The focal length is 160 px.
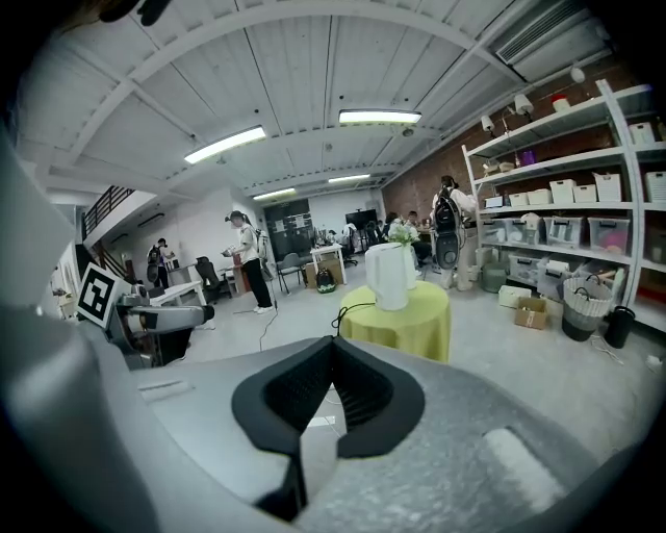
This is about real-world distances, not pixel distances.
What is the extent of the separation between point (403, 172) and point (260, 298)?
186.37 inches

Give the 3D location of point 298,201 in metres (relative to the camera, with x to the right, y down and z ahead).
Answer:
(-1.141, -1.969, 4.678)

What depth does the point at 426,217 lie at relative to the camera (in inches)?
142.70

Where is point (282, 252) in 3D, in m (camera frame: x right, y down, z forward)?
(-1.628, -0.366, 4.780)

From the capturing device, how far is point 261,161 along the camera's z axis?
2.82 m

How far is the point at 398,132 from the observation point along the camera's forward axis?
2309 mm

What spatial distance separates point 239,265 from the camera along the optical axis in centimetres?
340.6

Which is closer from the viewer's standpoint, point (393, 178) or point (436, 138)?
point (436, 138)

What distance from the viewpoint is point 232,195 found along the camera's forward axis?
3.43m

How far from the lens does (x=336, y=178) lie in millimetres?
3897

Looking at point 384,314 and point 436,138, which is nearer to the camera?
point 384,314

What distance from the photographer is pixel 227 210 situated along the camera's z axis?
3.38 m

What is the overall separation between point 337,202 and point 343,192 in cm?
41.0

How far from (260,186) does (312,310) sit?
388.7 cm

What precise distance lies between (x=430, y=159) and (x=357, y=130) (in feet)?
6.14

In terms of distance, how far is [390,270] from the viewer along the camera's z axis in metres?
0.55

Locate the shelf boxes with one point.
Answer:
[567, 191]

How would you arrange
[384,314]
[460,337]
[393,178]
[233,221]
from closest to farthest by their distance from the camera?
[384,314]
[460,337]
[233,221]
[393,178]
